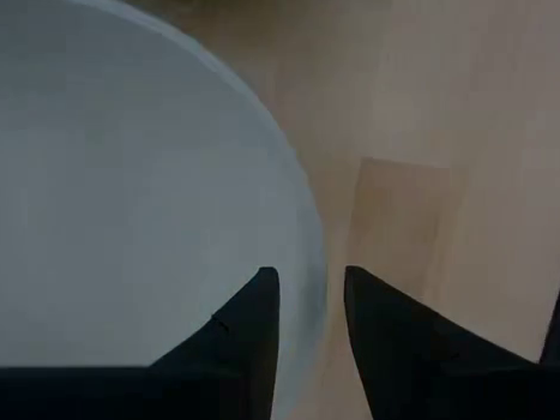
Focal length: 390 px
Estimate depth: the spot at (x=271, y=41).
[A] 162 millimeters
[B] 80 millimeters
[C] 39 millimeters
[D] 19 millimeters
A
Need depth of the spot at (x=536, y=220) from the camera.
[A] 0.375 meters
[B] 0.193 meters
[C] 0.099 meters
B
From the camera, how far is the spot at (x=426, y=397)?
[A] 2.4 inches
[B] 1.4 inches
A
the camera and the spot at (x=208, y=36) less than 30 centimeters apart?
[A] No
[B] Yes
B
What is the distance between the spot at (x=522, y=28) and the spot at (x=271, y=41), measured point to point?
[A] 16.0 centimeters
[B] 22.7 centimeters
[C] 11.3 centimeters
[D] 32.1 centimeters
C
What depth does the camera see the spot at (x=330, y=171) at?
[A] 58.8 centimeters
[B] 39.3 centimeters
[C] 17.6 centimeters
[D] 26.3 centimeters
C
